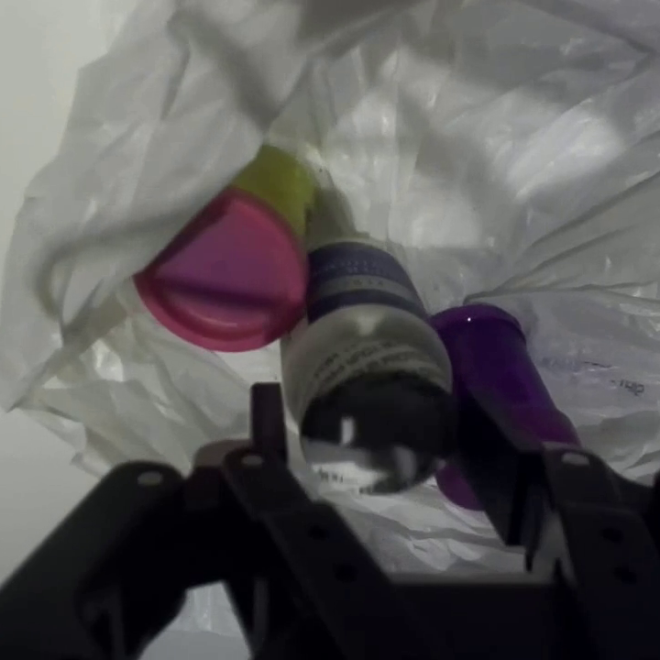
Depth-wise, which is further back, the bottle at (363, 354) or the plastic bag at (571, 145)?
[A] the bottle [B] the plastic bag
[B]
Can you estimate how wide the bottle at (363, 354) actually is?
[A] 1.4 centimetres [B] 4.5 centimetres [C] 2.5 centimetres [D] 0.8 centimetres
[B]
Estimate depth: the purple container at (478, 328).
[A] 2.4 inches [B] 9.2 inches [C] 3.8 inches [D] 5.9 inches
[B]
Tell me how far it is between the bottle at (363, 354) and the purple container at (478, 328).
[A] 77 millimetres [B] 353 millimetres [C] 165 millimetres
[A]
